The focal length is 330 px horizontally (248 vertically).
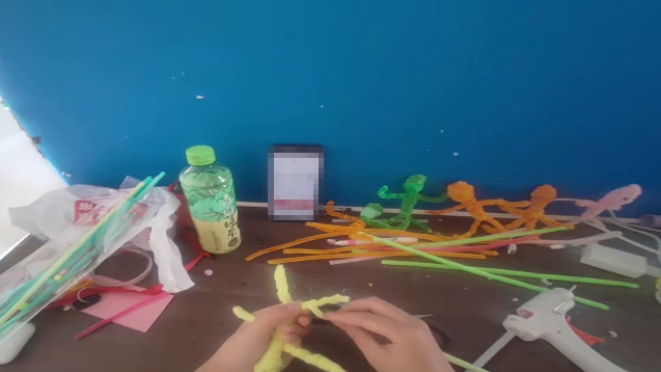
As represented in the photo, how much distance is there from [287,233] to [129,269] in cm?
24.5

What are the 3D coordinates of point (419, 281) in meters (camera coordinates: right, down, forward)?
(0.110, 0.165, 0.452)

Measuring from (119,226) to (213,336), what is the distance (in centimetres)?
21.4

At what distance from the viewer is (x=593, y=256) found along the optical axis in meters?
0.52

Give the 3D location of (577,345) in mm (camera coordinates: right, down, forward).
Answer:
(241, 215, 379)

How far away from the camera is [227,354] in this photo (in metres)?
0.28

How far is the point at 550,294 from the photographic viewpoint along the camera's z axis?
1.443 ft

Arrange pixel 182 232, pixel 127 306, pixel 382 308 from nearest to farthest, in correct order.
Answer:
pixel 382 308, pixel 127 306, pixel 182 232

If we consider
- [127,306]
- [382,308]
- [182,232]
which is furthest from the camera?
[182,232]

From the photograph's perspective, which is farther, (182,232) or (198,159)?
(182,232)

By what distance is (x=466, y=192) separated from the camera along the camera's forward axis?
53.2cm

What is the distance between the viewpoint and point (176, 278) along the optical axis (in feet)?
1.15

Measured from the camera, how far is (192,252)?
444mm

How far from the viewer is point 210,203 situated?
36.8cm

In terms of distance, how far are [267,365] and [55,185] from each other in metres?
0.50

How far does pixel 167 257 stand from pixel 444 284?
35.2cm

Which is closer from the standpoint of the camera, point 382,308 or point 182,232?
point 382,308

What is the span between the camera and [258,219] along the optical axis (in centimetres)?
53.2

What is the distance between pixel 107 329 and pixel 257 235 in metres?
0.25

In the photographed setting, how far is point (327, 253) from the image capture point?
46.8 cm

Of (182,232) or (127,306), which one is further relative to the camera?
(182,232)

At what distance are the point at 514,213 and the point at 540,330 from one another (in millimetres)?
236

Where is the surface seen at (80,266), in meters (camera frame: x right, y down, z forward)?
(-0.300, 0.128, 0.338)
